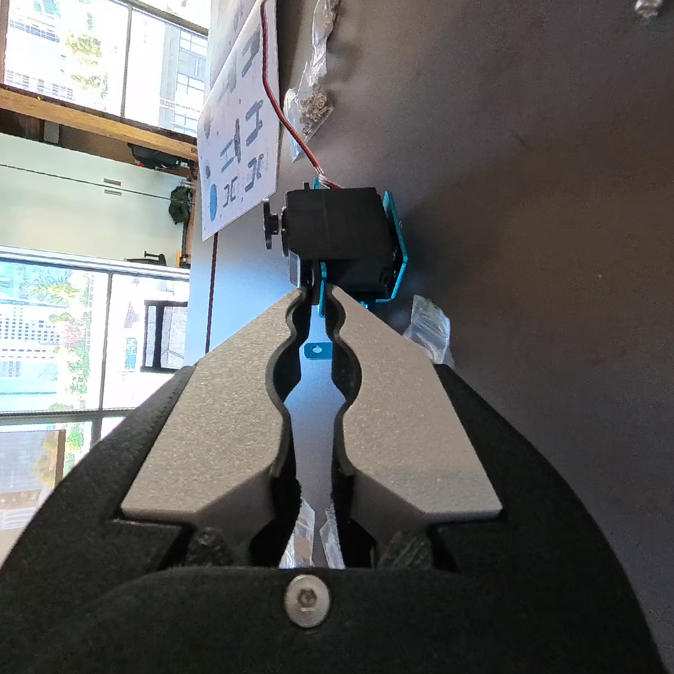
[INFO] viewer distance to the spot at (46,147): 116 inches
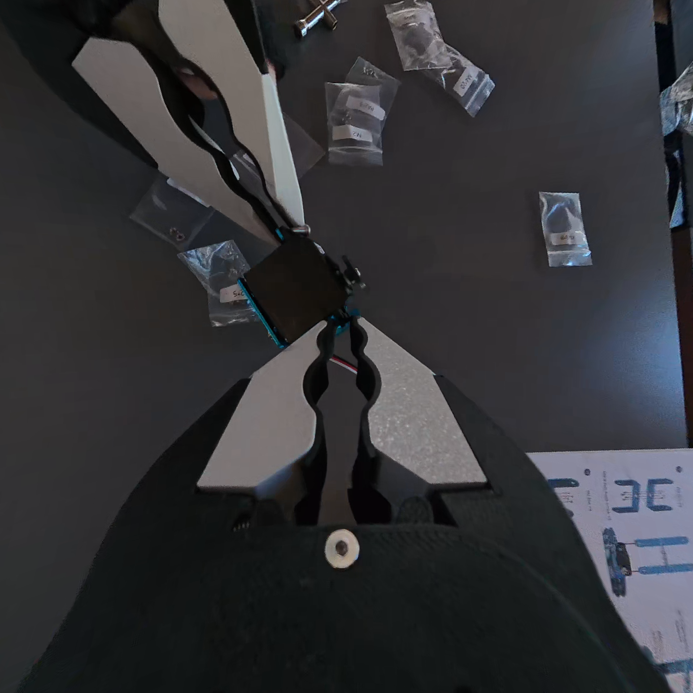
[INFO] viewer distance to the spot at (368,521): 8 inches
